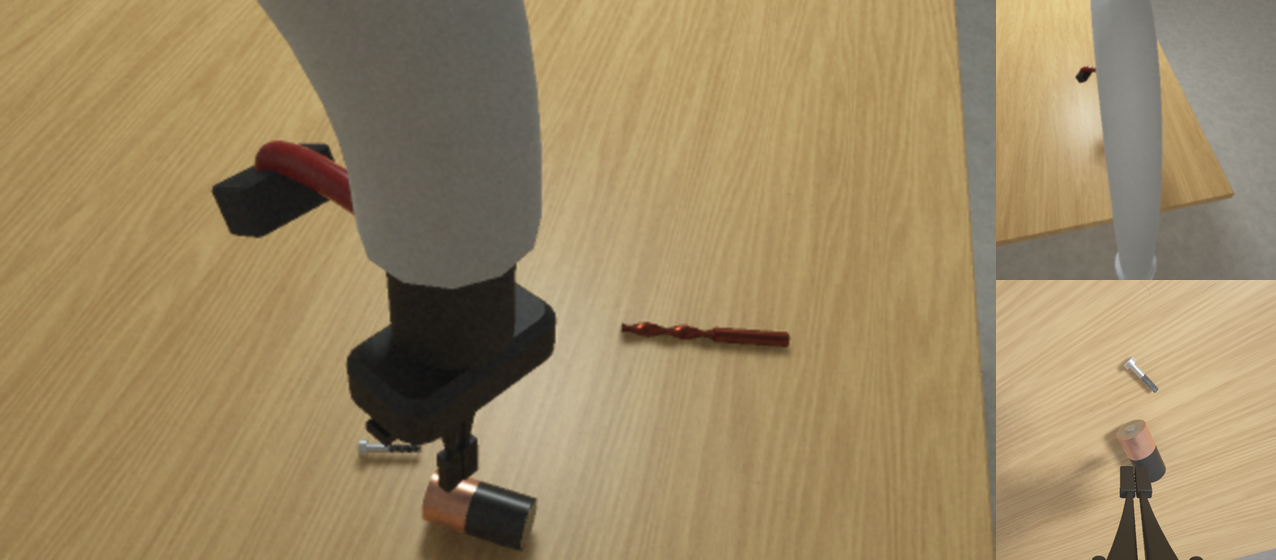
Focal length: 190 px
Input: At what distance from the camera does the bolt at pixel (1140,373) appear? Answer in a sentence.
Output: The bolt at pixel (1140,373) has a depth from the camera of 13.7 centimetres.
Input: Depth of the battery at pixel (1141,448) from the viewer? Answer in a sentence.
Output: The distance between the lens and the battery at pixel (1141,448) is 14.5 centimetres.
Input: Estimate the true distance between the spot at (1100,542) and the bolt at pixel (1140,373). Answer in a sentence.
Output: Going straight from the spot at (1100,542) to the bolt at pixel (1140,373) covers 22.8 centimetres.
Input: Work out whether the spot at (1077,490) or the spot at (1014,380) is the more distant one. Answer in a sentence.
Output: Ranking the spot at (1077,490) and the spot at (1014,380) by depth, the farther comes out as the spot at (1077,490).
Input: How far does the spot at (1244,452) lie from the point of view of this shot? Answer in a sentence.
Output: From where the picture was taken, the spot at (1244,452) is about 18.7 centimetres away.
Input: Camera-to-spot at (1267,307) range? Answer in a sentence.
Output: The distance from the camera to the spot at (1267,307) is 13.0 centimetres.
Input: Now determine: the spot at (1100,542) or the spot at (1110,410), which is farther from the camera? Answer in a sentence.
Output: Between the spot at (1100,542) and the spot at (1110,410), the greater distance from the camera belongs to the spot at (1100,542).
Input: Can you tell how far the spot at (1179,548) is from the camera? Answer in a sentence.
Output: Relative to the camera, the spot at (1179,548) sits at a depth of 25.8 centimetres.
